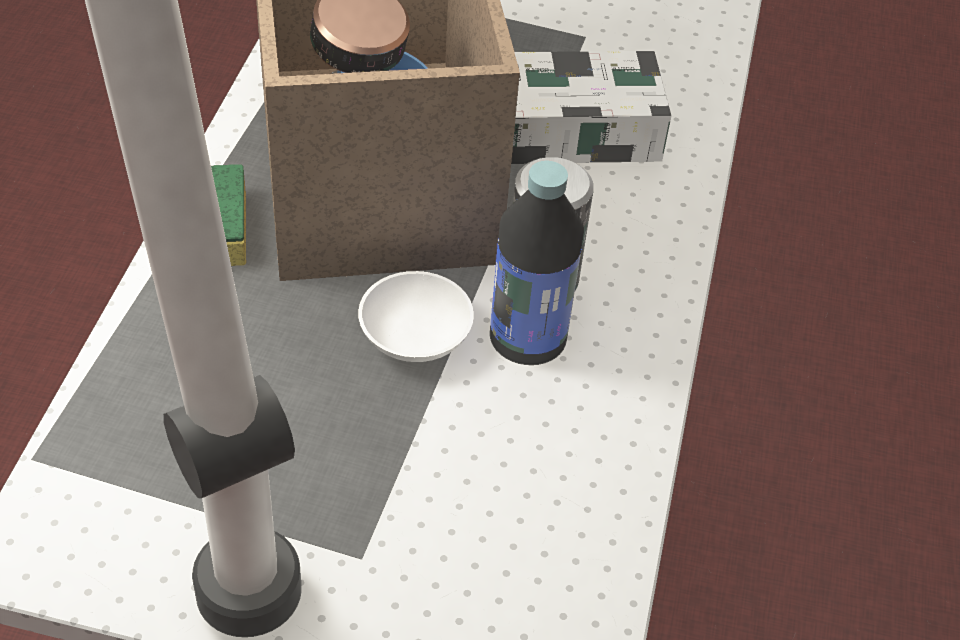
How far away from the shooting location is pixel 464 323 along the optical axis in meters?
1.209

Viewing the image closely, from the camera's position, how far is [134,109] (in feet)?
2.388

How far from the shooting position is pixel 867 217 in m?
2.418

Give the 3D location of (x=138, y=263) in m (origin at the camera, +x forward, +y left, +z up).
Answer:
(1.259, 0.305, 0.050)

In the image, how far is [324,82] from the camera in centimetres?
109.6

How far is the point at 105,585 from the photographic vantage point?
1.043 metres

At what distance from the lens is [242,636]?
3.334 feet

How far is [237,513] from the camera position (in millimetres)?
927

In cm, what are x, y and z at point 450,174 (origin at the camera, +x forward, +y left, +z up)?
(118.8, 2.5, 12.2)

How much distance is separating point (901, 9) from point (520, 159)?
5.672ft

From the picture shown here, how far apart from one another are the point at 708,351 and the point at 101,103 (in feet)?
3.790

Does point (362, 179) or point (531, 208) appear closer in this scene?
point (531, 208)

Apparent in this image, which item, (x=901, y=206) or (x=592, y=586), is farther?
(x=901, y=206)

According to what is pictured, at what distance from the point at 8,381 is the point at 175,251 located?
140.6cm

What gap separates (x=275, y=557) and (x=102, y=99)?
1.691 meters

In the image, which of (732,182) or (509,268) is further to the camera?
(732,182)

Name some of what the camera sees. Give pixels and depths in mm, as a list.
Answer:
- can (359,34): 1216 mm
- bowl (415,316): 1229 mm

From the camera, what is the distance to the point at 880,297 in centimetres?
229.4
